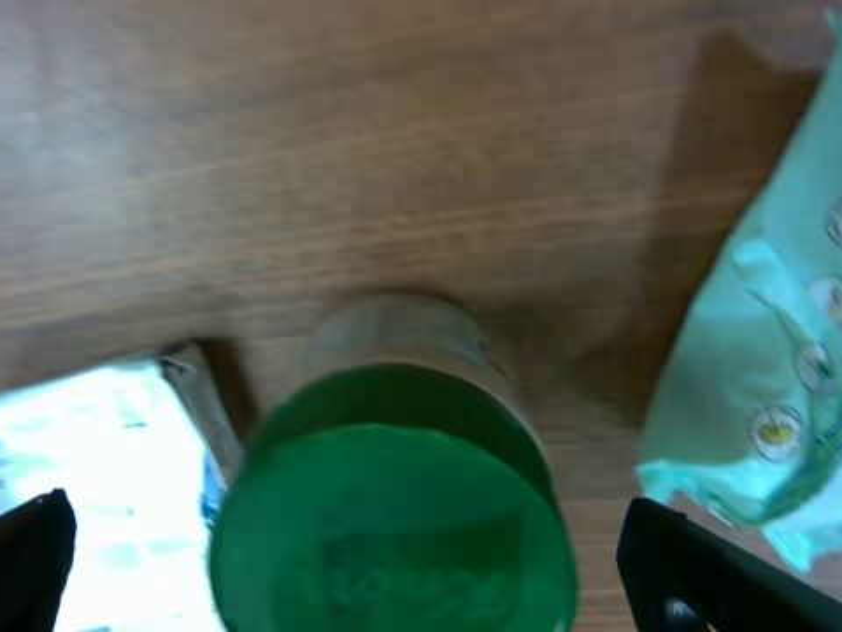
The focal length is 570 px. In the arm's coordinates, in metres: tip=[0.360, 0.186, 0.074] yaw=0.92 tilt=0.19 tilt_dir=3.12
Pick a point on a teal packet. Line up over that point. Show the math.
Teal packet: pixel (777, 438)
Spot straight below the gripper: (345, 518)
Gap right in the image ≈ 0.094 m
Gap up in the image ≈ -0.004 m
Image right, in the arm's axes = (cos(yaw), sin(yaw)) = (cos(0.92), sin(0.92)) = (0.606, 0.796)
Image up, in the arm's axes = (-sin(yaw), cos(yaw)) = (-0.796, 0.606)
Move = gap right × image right + gap up × image up = 0.094 × (0.606, 0.796) + (-0.004) × (-0.796, 0.606) = (0.060, 0.072) m
Target = tip + move = (0.360, 0.186) + (0.060, 0.072) = (0.420, 0.258) m
Length of the move = √(0.060² + 0.072²) = 0.094 m
Lined up to begin with (within 0.02 m)? 0.094 ≥ 0.02, so no
